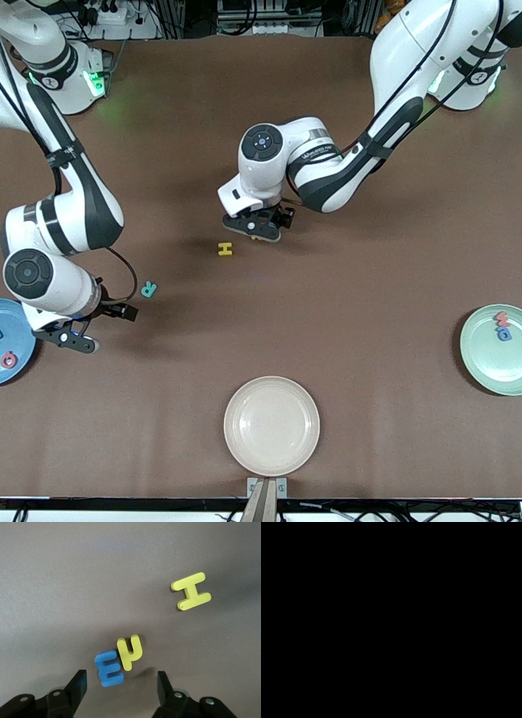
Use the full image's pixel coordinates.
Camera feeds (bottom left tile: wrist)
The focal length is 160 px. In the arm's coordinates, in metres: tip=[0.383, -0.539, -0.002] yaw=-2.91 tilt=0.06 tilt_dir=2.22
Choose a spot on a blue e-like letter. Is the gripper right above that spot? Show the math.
Blue e-like letter: at (108, 668)
Spot straight below the gripper: (122, 681)
Gap right in the image ≈ -0.013 m
Gap up in the image ≈ 0.015 m
Image right, in the arm's axes = (cos(yaw), sin(yaw)) = (cos(-2.91), sin(-2.91)) = (-0.973, -0.230)
Image up, in the arm's axes = (-sin(yaw), cos(yaw)) = (0.230, -0.973)
Move = gap right · image right + gap up · image up = -0.013 · (-0.973, -0.230) + 0.015 · (0.230, -0.973) = (0.016, -0.012) m
Goal = tip + move = (0.383, -0.539) + (0.016, -0.012) = (0.399, -0.551) m
Length of the move = √(0.016² + (-0.012)²) = 0.02000 m
Lined up (within 0.02 m)? 0.02000 ≥ 0.02, so no
